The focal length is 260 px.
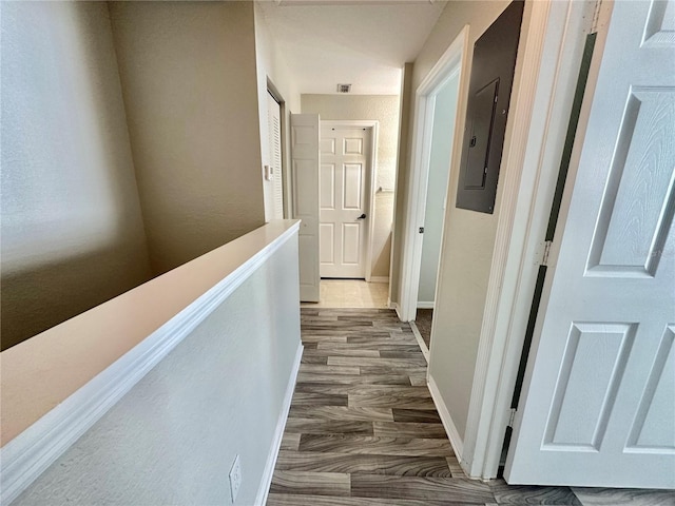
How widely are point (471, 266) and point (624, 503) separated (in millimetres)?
1176

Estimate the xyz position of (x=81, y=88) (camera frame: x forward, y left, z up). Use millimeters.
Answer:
(1359, 1327, 856)

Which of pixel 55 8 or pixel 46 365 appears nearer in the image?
pixel 46 365

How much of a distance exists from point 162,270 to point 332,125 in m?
2.49

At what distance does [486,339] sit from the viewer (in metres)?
1.06

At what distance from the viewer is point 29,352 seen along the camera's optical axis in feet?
1.23

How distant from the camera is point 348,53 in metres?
2.17

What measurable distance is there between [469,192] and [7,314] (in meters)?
2.00

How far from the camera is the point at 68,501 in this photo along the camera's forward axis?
0.32 meters

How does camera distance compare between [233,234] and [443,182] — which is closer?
[233,234]

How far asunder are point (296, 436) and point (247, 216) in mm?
1351

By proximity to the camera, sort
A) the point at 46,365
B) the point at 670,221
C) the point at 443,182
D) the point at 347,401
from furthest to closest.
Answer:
the point at 443,182
the point at 347,401
the point at 670,221
the point at 46,365

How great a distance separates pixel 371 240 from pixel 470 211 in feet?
7.58

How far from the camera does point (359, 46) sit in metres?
2.07

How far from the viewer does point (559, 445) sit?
110 centimetres

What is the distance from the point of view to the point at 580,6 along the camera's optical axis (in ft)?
2.50

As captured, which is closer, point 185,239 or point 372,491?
point 372,491

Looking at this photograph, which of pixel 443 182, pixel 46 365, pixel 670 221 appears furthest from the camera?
pixel 443 182

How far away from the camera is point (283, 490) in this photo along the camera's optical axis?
1137mm

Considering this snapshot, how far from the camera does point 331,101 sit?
3205 millimetres

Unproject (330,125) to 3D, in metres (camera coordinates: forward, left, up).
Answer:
(3.26, 0.09, 1.58)

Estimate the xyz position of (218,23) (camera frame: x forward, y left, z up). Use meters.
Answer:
(1.54, 0.70, 1.35)

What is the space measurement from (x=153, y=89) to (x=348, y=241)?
258 centimetres
